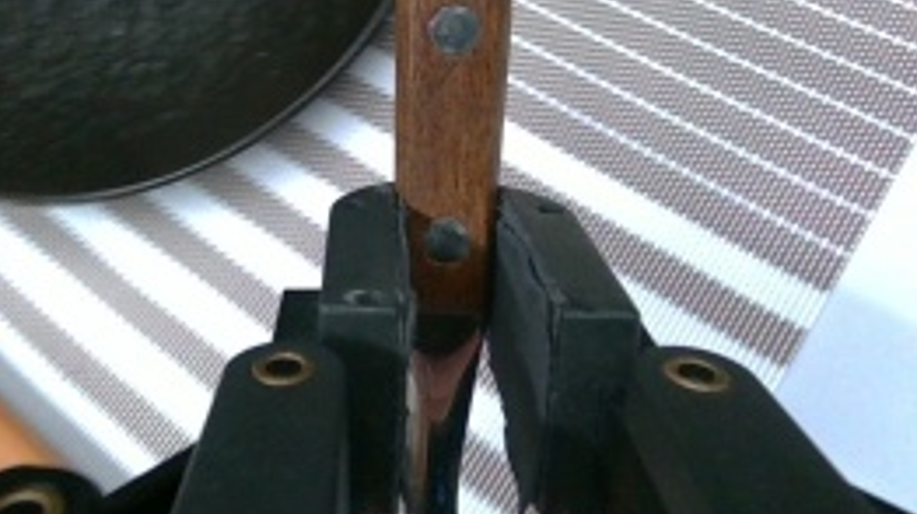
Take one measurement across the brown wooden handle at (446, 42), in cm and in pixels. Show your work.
True span: about 1.2 cm
Opposite edges: (395, 42), (504, 44)
Span in the image = sqrt((504 - 395)^2 + (44 - 42)^2) = 109 px
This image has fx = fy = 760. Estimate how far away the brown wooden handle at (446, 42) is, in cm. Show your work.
Distance = focal length * true span / span in the image = 760 * 1.2 / 109 = 8.4 cm
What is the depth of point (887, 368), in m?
0.183
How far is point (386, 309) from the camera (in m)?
0.070
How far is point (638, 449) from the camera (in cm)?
6.5
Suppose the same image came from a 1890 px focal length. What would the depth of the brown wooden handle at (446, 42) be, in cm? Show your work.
Distance = focal length * true span / span in the image = 1890 * 1.2 / 109 = 20.8 cm
